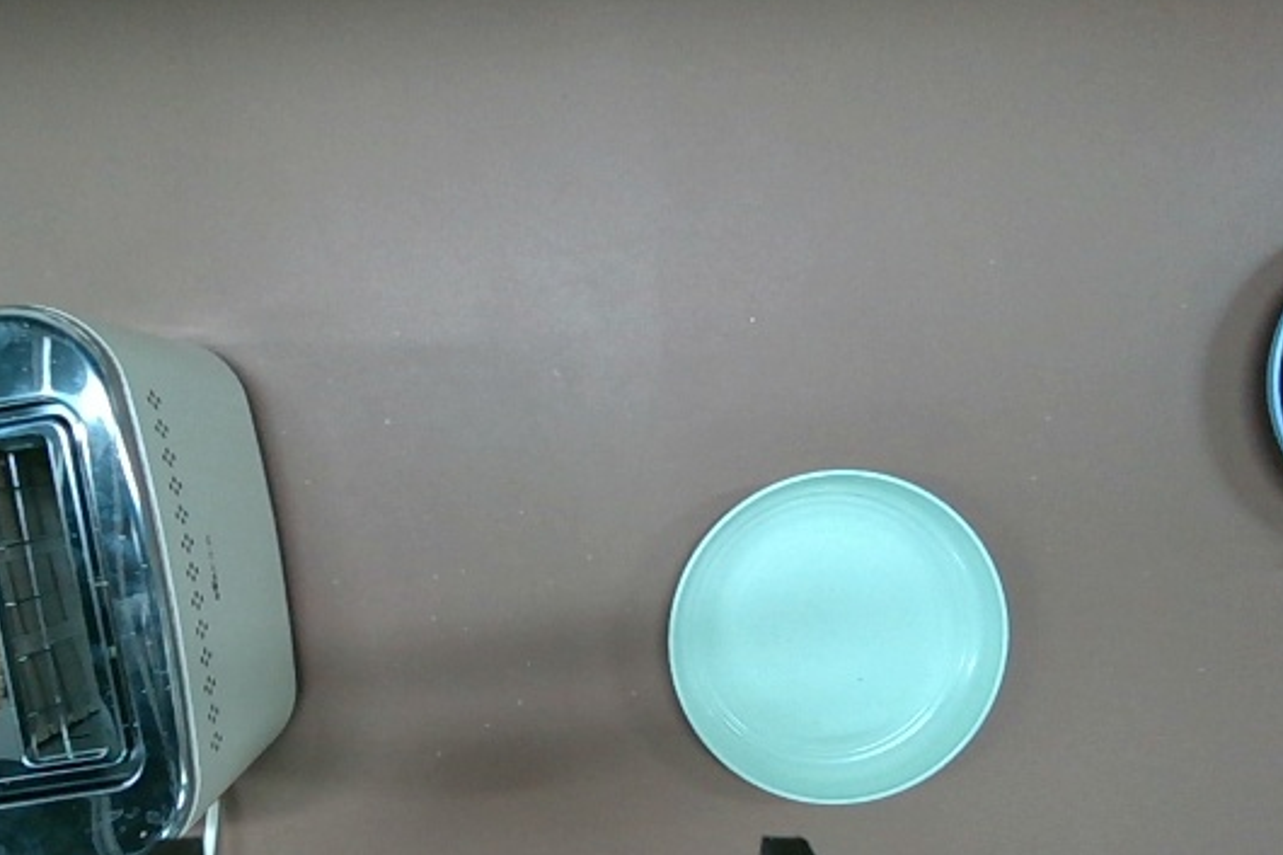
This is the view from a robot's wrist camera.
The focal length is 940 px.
Let's figure out how wide the blue plate at pixel (841, 626) is. Answer in centimeters. Approximately 20.0 cm.
